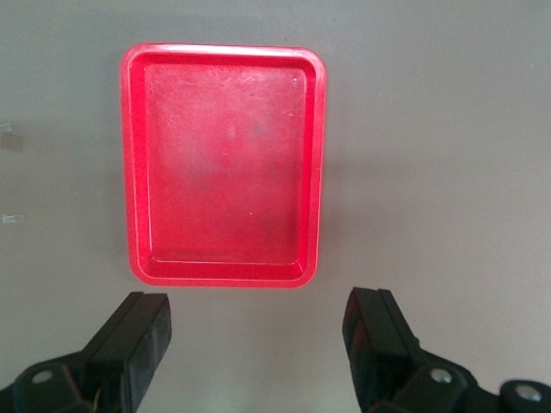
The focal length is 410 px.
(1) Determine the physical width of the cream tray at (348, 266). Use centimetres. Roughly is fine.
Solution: I can't find the cream tray in this picture.
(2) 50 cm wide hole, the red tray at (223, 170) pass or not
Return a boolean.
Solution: true
